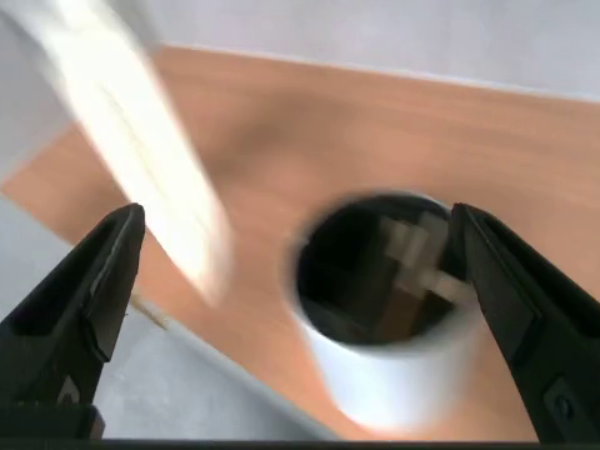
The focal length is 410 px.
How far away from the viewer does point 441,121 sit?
0.67 m

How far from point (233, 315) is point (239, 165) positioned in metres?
0.30

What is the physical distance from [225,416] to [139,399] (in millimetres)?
365

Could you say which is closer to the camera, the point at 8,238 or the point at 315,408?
the point at 315,408

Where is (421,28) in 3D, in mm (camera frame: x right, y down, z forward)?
(202, -331, 691)

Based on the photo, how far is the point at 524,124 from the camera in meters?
0.62

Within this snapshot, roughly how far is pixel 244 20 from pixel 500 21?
0.54 meters

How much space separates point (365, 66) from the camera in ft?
2.68

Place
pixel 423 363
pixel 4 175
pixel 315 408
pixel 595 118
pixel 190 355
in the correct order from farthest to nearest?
1. pixel 190 355
2. pixel 4 175
3. pixel 595 118
4. pixel 315 408
5. pixel 423 363

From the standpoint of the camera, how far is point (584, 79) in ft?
2.02

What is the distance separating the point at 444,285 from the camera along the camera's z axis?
0.30m

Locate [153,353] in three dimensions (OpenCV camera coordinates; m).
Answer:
(-0.561, 0.486, 1.502)

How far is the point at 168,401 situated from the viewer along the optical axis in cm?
138.1

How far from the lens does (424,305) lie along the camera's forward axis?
0.959 ft

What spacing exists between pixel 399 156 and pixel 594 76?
289 mm

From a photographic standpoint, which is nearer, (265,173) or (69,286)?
(69,286)

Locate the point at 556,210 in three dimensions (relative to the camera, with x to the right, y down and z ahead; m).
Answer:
(0.312, -0.018, 0.518)

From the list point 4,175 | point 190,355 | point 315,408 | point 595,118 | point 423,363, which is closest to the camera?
point 423,363

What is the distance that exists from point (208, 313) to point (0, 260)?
0.76 metres

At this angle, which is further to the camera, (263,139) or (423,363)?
(263,139)

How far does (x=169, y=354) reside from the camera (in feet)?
4.85

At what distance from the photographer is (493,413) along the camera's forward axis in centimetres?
40.2

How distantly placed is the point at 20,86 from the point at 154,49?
367 millimetres
